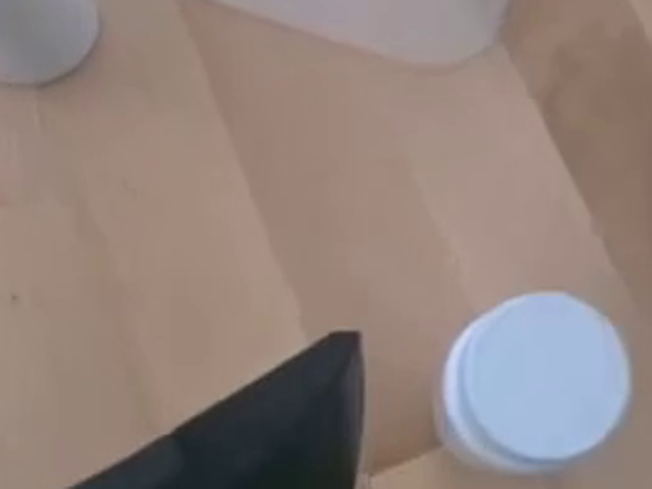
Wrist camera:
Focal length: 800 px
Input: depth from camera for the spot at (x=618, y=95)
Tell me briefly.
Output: Depth: 0.250 m.
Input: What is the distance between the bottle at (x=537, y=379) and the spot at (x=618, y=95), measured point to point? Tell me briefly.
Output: Around 0.134 m.
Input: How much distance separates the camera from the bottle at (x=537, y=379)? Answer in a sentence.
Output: The bottle at (x=537, y=379) sits about 0.154 m away.
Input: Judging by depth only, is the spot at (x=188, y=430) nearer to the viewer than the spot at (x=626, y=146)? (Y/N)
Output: Y.
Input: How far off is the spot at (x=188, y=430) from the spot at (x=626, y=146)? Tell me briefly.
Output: approx 0.203 m
